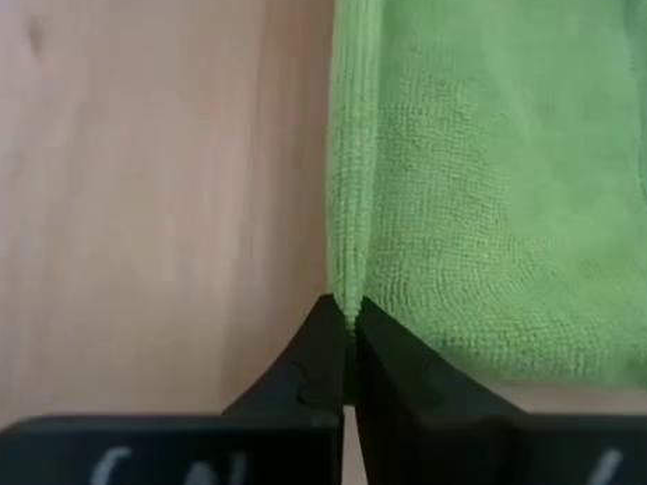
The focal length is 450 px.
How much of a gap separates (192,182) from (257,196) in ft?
0.063

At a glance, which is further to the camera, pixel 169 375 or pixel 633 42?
pixel 633 42

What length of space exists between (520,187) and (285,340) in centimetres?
9.6

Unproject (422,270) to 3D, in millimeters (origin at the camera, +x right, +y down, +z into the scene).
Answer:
(29, 8, 136)

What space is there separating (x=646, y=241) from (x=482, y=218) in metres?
0.073

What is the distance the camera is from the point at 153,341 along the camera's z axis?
118 mm

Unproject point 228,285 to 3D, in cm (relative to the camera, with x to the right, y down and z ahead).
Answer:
(-2.7, 1.2, 12.6)

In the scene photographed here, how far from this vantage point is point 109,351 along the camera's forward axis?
11.5 centimetres

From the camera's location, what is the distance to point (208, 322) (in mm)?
123

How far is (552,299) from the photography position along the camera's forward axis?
145 millimetres

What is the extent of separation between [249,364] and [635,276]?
0.137 m

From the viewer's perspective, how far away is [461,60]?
16.0cm

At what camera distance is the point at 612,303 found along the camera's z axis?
0.495 feet

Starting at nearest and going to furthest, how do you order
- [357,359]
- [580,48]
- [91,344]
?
[357,359] < [91,344] < [580,48]

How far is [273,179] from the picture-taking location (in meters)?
0.136

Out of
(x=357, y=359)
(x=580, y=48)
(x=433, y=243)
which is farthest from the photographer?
(x=580, y=48)

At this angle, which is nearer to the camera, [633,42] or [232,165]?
[232,165]

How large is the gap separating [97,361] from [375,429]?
0.246 ft

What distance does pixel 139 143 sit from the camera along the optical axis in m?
0.127

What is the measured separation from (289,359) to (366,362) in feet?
0.056

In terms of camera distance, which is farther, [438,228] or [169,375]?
[438,228]

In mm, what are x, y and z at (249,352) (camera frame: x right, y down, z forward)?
(-20, 30, 124)

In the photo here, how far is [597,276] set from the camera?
15.6 centimetres
